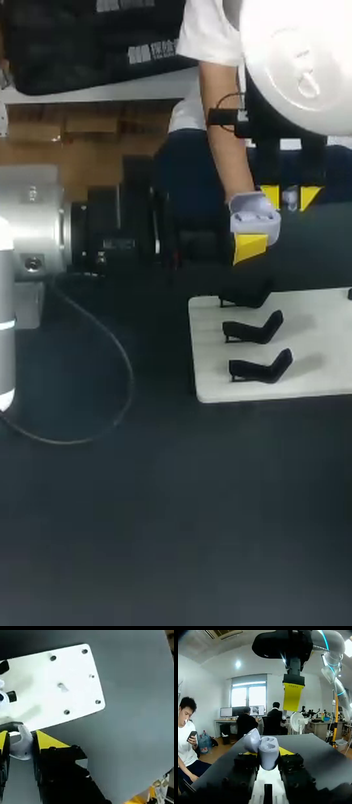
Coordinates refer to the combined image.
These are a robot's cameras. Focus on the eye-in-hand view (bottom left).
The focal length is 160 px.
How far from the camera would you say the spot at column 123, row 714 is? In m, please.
0.434 meters
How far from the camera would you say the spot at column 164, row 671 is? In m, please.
0.512 meters
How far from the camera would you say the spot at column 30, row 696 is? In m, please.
0.316 meters
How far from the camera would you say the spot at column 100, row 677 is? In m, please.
0.392 meters
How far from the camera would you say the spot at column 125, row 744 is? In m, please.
0.449 meters
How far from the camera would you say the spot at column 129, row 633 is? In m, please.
0.431 meters
